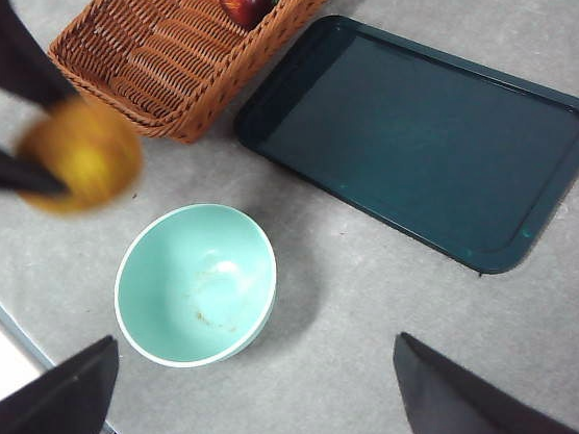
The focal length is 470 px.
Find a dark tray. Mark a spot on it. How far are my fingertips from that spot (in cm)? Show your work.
Where the fingertips would meet: pixel (259, 349), depth ≈ 12.3 cm
Dark tray: pixel (414, 134), depth ≈ 39.2 cm
Forward = object depth − fingertip depth = 39.2 − 12.3 = 26.9 cm
Right of the fingertips ≈ 13.1 cm
Down from the fingertips ≈ -11.5 cm
Total distance = √(forward² + right² + down²) = √(26.9² + 13.1² + (-11.5)²) = 32.1 cm
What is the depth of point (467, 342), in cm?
32.2
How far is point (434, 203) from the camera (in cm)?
36.3
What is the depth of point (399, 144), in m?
0.392
